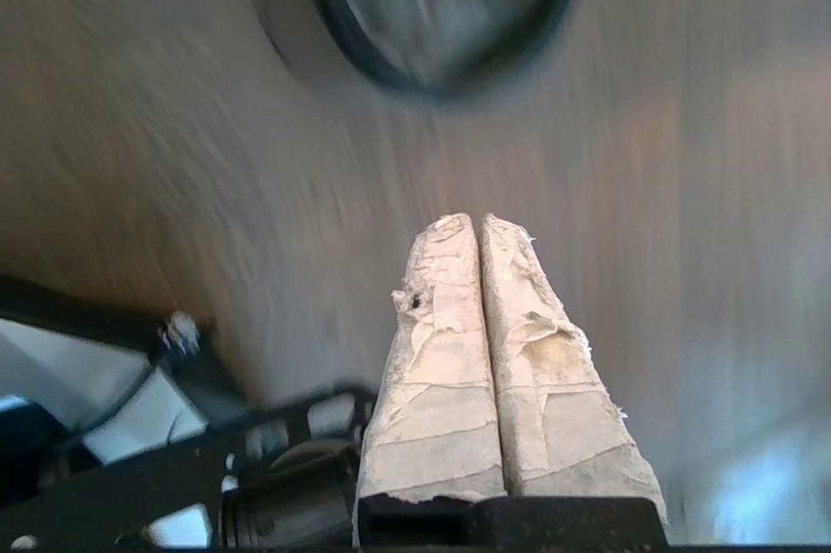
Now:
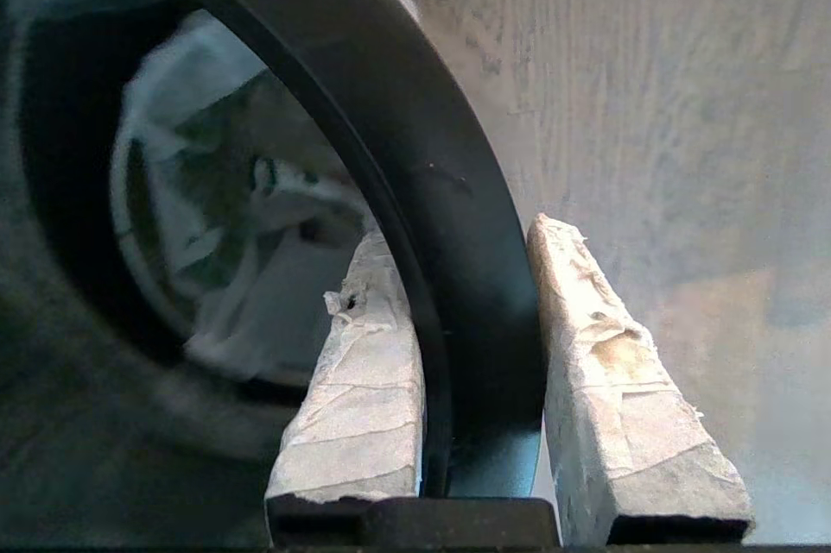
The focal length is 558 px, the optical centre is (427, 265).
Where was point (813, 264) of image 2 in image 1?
[721, 123]
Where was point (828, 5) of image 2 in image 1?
out of view
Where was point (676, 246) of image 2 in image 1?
[625, 110]
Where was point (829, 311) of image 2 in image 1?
[735, 160]
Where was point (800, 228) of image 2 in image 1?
[709, 94]
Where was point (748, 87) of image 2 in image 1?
out of view
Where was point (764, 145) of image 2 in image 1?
[679, 28]
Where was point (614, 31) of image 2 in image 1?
out of view
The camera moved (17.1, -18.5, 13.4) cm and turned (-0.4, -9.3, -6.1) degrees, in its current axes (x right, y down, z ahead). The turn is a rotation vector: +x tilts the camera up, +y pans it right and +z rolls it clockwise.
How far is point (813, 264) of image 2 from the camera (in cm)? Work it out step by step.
In image 1: (721, 123)
Lens distortion: small
Without the rotation = (721, 123) rotated by (0.4, 9.3, 6.1) degrees = (865, 144)
Parallax in y = 144 - 264 = -120 px
Pixels from centre = 144 - 265 = -121 px
Depth = (focal length · move down - pixels from centre · move ahead) / parallax = (558 · (-18.5) - (-121) · 13.4) / (-120) = (-10323 - (-1621.4)) / (-120) = -8701.6 / (-120) = 72.5 cm
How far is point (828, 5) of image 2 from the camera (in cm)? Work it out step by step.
In image 1: out of view, so can't triangulate
Depth by eye ≈ 62.5 cm
